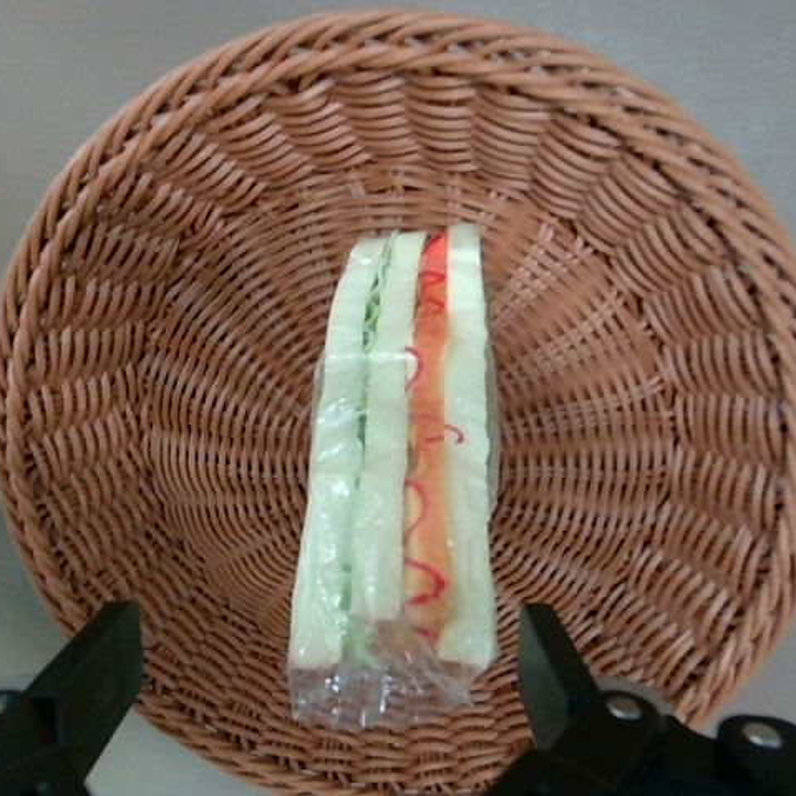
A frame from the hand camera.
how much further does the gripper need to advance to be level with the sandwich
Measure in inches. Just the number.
0.3
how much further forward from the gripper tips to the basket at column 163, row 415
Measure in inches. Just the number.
4.6
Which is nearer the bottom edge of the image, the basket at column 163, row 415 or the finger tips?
the finger tips
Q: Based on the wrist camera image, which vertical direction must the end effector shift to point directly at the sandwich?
up
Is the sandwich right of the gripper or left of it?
right
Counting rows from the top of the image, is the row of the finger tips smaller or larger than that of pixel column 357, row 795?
smaller
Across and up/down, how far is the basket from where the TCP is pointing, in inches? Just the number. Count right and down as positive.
[-3.2, -1.2]
